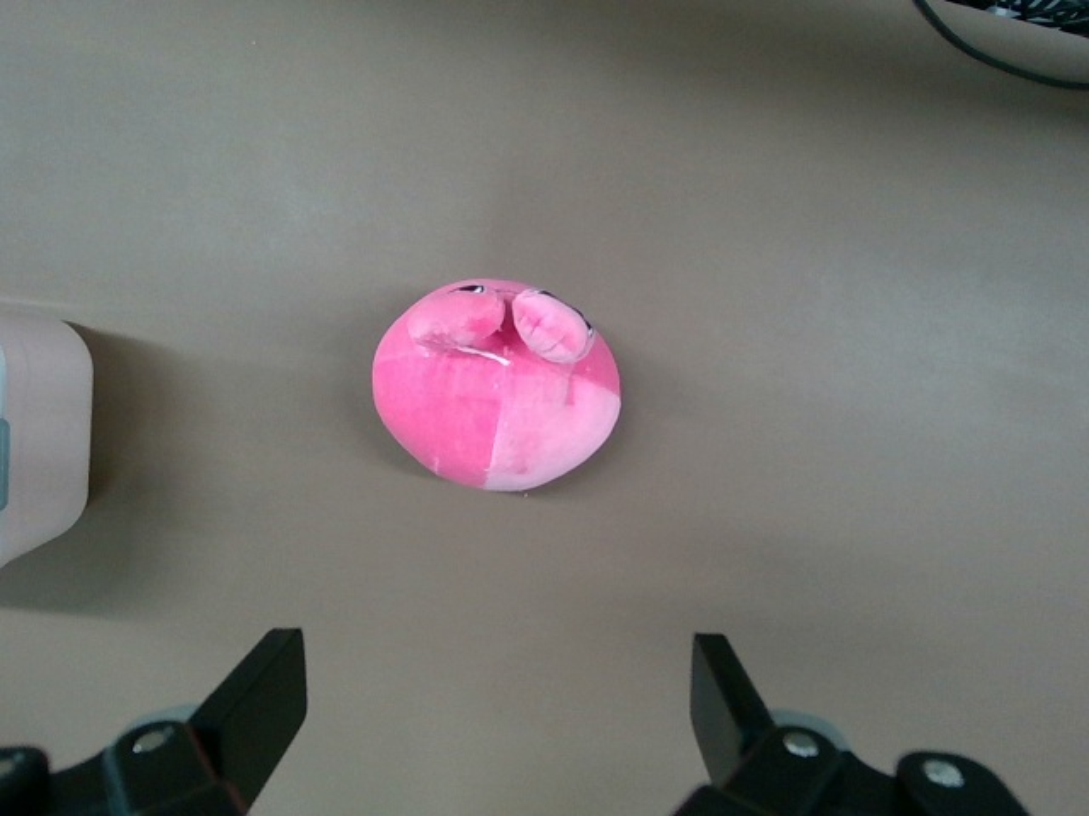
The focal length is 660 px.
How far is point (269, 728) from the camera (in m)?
0.13
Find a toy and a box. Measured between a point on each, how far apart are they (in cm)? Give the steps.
Toy: pixel (497, 385), depth: about 44.5 cm
Box: pixel (34, 442), depth: about 48.7 cm
Difference in the image plane: about 35.2 cm
Depth difference = 48.7 - 44.5 = 4.2 cm
Distance = sqrt(difference in the image plane^2 + depth difference^2) = sqrt(35.2^2 + 4.2^2) = 35.4 cm
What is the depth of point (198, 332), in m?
0.57
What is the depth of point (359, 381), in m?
0.58
